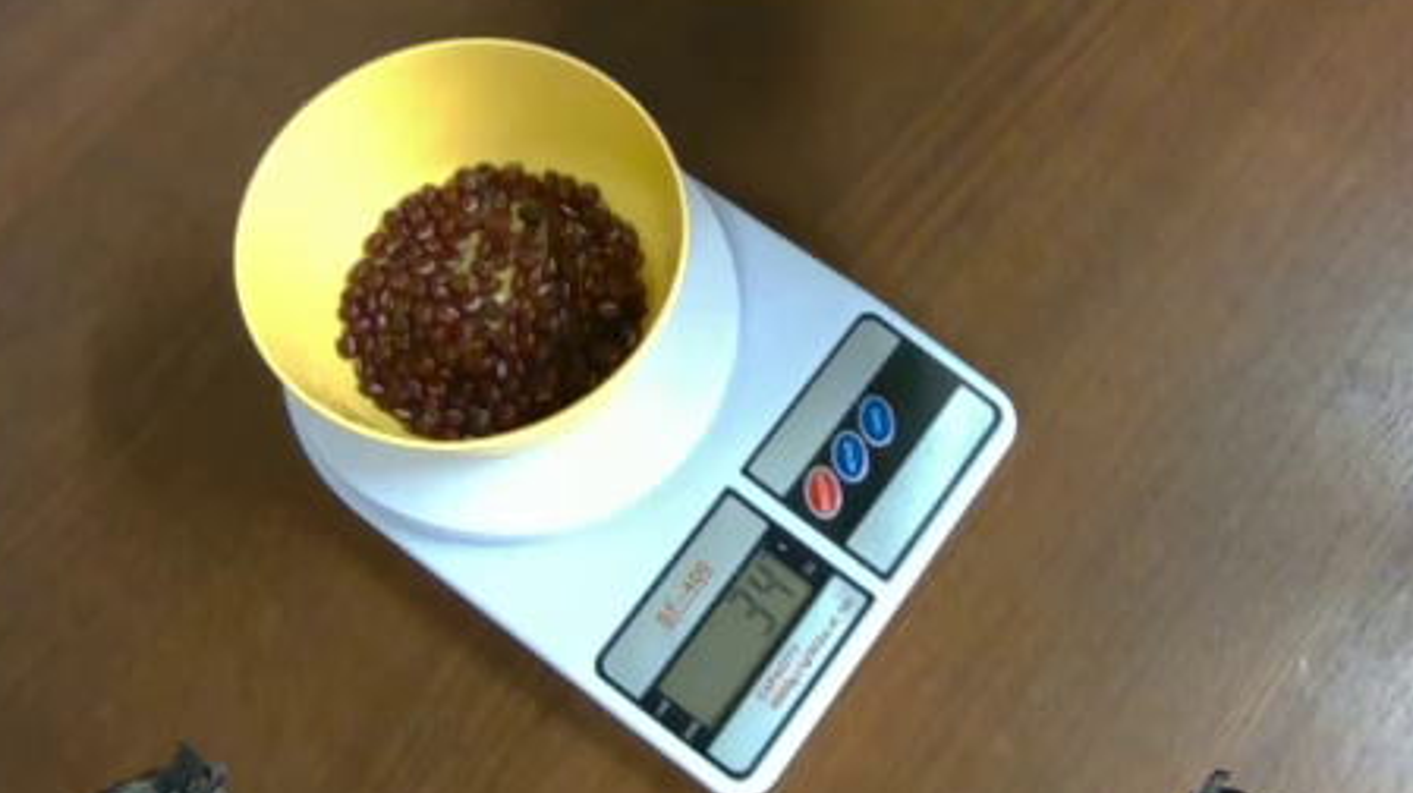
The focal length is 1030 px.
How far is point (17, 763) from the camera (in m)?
0.314
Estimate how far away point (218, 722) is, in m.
0.317
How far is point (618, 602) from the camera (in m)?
0.303
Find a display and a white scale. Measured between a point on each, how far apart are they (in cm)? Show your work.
Display: at (763, 599), depth: about 30.7 cm
White scale: at (693, 549), depth: about 30.8 cm
Offset in the image plane: about 2.6 cm
Depth offset = 30.8 - 30.7 = 0.1 cm
Distance = sqrt(offset in the image plane^2 + depth offset^2) = sqrt(2.6^2 + 0.1^2) = 2.6 cm
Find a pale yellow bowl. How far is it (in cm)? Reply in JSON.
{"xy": [454, 105], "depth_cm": 30.0}
